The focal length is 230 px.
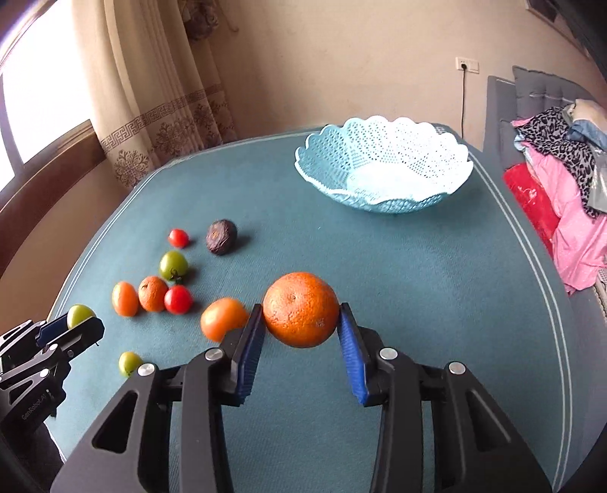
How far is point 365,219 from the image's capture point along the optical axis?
0.254m

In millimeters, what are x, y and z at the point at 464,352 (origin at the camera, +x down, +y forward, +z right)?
(79, 134, 125)

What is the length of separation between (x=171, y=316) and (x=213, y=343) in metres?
0.067

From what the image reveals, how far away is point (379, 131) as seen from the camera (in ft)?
1.043

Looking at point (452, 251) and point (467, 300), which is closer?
point (467, 300)

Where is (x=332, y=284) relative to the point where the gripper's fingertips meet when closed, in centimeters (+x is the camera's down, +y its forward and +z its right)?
(-0.6, 7.7, 2.7)

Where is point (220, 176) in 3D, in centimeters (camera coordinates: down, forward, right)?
(-14.0, 40.7, -15.2)

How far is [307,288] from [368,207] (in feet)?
0.437

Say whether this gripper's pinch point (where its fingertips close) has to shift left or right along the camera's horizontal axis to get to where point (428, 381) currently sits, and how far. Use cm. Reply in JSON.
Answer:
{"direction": "right", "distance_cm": 4.4}

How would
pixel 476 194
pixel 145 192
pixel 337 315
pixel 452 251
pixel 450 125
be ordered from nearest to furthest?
pixel 337 315
pixel 452 251
pixel 476 194
pixel 145 192
pixel 450 125

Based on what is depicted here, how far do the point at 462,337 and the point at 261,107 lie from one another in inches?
60.37

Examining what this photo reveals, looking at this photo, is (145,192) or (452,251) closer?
(452,251)

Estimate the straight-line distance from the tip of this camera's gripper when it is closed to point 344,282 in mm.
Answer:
85

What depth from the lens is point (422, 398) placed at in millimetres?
62

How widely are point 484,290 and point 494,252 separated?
5.4 centimetres

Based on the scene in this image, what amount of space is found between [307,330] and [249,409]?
4.01 inches

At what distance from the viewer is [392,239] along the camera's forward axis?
0.226m

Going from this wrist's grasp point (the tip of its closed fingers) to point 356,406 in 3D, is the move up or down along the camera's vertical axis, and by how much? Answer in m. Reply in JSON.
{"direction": "down", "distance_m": 0.072}

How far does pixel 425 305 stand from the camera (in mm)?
170

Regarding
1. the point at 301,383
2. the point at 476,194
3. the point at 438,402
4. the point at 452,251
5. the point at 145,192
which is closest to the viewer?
the point at 438,402

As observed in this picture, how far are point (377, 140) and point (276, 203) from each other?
18.8cm

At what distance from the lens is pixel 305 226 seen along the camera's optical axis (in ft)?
0.872

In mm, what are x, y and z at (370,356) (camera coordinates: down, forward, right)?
(39, 78, 26)

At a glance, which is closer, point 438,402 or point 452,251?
point 438,402

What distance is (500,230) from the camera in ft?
0.653

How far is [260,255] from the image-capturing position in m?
0.248

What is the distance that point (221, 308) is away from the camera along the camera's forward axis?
17.4 centimetres
